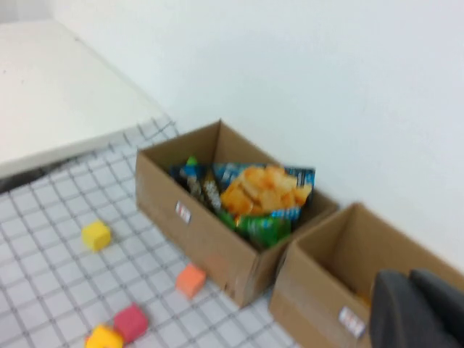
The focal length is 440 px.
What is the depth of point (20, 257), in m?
0.743
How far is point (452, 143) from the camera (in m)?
0.587
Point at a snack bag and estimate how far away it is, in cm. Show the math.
Pixel: (271, 190)
Opposite edges: (221, 187), (309, 194)
Span in the image = √((309 − 221)² + (194 − 187)²) = 88 px
Physical span ≈ 14.3 cm
Distance = focal length × physical span / span in the image = 440 × 14.3 / 88 = 71.5 cm
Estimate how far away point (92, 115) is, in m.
1.033
